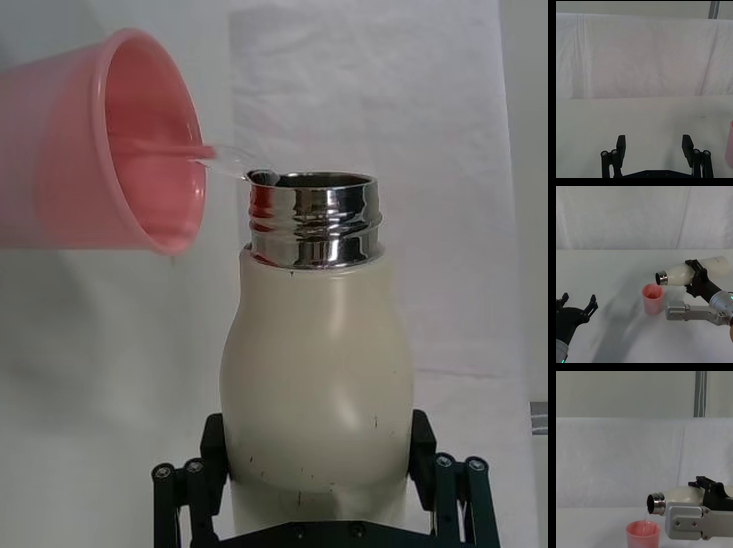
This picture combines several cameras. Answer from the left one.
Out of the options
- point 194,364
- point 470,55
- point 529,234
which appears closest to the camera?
point 194,364

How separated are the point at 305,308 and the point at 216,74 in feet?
1.274

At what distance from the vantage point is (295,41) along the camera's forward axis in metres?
0.554

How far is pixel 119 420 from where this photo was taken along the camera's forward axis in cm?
25.5

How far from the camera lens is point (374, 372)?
0.138 meters

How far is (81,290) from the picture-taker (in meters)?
0.231

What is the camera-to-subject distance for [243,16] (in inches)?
22.40

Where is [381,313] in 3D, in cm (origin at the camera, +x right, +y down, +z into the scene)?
(3.4, 1.2, 13.9)

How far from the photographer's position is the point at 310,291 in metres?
0.131

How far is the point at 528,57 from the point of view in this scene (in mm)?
731

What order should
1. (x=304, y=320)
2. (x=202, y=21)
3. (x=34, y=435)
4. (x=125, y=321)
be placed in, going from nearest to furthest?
(x=304, y=320), (x=34, y=435), (x=125, y=321), (x=202, y=21)

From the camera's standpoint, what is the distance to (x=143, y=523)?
0.271m

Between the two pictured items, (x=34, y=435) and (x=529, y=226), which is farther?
(x=529, y=226)

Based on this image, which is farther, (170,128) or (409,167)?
(409,167)

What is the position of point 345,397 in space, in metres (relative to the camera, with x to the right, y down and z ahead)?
(0.022, 0.038, 0.135)

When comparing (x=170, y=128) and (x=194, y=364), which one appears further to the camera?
(x=194, y=364)

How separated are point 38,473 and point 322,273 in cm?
15.7

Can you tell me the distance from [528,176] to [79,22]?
0.712 metres

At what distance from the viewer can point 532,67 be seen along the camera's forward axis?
72.9cm

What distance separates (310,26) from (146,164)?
1.534 ft

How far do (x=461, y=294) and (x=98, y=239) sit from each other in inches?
17.49

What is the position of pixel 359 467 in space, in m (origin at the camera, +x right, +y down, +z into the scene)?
(0.027, 0.061, 0.139)

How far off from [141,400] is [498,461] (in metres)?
0.407
